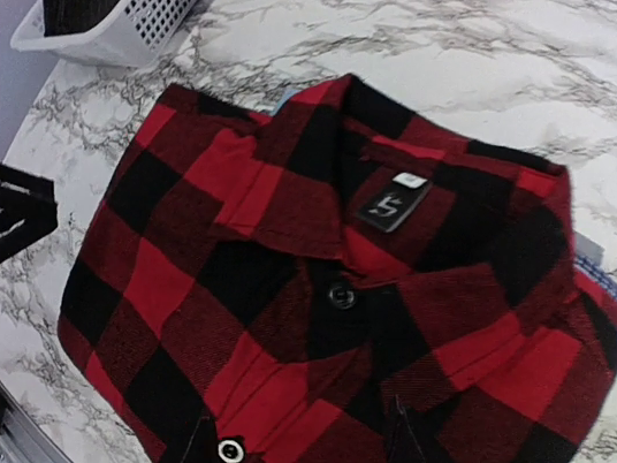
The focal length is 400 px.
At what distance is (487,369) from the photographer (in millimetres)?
141

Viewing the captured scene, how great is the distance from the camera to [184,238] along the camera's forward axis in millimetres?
182

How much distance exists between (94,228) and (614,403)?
0.344 meters

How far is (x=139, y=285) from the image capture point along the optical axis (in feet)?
0.616

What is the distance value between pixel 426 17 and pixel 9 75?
625mm

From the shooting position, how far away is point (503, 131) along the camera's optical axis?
27.6 cm

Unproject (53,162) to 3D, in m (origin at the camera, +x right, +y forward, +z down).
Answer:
(-0.321, 0.425, -0.088)

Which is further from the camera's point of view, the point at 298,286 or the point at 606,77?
the point at 606,77

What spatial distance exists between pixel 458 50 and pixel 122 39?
33.0 centimetres

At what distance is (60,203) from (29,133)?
0.186m

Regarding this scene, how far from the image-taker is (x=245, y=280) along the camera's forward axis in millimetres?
172

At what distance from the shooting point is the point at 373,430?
14.2 centimetres

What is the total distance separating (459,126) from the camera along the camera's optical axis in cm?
28.7

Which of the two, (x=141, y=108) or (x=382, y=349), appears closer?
(x=382, y=349)

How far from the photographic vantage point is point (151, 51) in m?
0.399

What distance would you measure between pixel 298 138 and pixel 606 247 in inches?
8.91

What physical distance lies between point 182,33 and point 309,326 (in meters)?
0.410

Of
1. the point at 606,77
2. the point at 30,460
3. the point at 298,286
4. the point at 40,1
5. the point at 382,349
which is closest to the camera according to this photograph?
the point at 382,349

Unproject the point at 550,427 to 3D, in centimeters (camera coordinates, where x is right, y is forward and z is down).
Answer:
(10.1, 12.9, 8.0)

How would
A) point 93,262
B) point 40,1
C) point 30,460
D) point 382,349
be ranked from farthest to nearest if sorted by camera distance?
1. point 40,1
2. point 30,460
3. point 93,262
4. point 382,349

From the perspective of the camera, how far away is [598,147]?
9.78 inches

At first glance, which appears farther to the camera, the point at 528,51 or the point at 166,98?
the point at 528,51

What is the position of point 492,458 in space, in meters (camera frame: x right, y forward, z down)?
(0.076, 0.133, 0.092)
